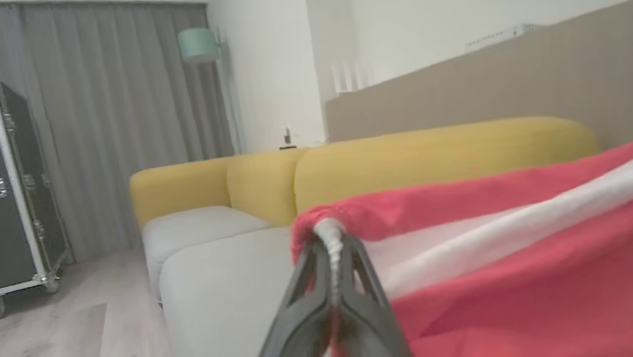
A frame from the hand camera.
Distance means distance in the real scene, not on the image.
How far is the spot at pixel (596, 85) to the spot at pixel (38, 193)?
Roughly 2.82 m
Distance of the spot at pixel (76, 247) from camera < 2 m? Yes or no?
No
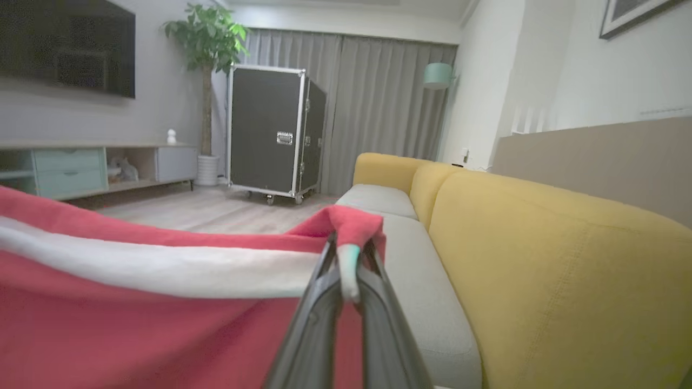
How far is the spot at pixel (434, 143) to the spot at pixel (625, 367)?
Roughly 3.21 m
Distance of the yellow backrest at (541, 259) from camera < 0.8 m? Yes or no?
Yes
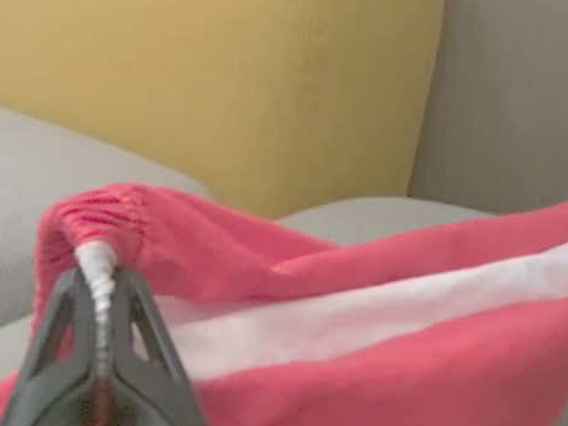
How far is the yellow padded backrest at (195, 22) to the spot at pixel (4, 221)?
Roughly 0.38 m
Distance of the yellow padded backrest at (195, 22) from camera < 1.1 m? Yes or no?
Yes
